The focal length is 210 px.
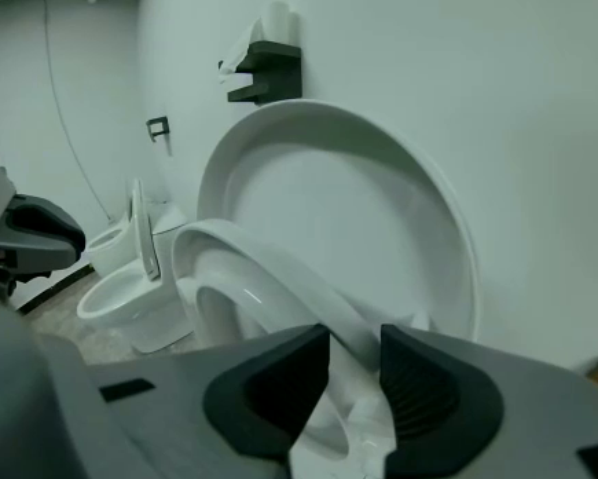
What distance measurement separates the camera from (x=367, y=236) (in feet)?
0.545

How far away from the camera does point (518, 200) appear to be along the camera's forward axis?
17.1 centimetres

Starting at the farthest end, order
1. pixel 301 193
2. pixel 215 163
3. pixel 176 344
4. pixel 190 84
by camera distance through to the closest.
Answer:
1. pixel 176 344
2. pixel 190 84
3. pixel 215 163
4. pixel 301 193

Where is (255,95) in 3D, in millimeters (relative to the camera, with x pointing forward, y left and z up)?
(361, 98, 276)

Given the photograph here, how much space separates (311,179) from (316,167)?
0.043 ft

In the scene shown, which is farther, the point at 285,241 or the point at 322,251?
the point at 285,241

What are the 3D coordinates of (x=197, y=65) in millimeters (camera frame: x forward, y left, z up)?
(613, 412, 615)

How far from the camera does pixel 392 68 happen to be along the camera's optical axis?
220 mm

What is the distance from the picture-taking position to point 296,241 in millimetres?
226

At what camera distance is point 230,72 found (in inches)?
13.00

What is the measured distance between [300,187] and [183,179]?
127.2cm

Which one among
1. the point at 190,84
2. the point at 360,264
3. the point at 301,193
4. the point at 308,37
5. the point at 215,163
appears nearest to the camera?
the point at 360,264

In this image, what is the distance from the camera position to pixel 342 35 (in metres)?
0.245

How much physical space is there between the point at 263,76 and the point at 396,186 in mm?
436

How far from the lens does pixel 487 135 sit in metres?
0.172

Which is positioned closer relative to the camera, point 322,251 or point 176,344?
point 322,251

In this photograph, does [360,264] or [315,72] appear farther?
[315,72]

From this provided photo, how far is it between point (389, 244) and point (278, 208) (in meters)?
0.126

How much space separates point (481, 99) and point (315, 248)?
0.906ft

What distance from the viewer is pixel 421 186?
0.397ft

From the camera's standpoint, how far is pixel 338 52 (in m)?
0.266

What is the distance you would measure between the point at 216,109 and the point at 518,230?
840 millimetres

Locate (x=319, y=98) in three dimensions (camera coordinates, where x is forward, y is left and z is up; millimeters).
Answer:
(336, -27, 261)
